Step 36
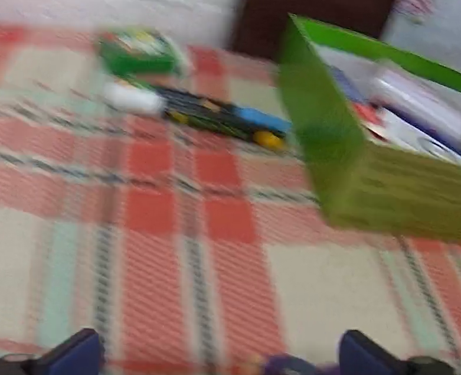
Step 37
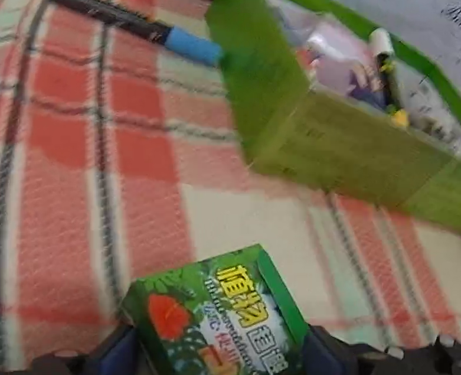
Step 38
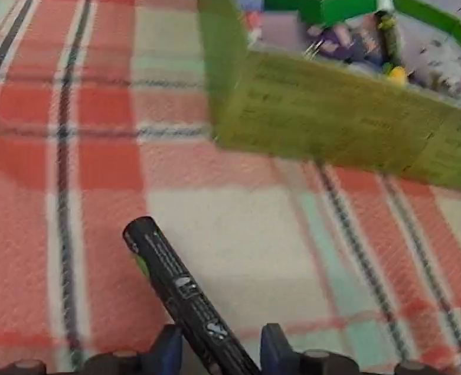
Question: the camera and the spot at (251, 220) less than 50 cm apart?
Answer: Yes.

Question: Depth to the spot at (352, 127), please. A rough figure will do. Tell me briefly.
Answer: The spot at (352, 127) sits about 24 cm away.

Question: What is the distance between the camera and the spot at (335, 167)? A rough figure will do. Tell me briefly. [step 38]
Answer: Approximately 26 cm.

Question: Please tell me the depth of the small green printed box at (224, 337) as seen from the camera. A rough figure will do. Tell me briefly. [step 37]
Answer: Approximately 15 cm.

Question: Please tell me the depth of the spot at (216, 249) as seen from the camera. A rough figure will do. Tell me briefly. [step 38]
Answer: Around 20 cm.

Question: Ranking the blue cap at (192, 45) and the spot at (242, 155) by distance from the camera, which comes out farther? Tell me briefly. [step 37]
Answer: The blue cap at (192, 45), I'd say.

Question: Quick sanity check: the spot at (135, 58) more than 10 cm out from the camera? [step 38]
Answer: Yes.

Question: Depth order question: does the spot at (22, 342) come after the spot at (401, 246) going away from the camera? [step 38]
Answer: No.

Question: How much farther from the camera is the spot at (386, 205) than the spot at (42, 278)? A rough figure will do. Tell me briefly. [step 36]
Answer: It's 7 cm deeper.

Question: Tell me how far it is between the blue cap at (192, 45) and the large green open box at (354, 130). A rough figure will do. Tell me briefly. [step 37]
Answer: I'd say 14 cm.

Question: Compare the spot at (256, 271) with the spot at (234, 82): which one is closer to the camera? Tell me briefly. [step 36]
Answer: The spot at (256, 271) sits closer.

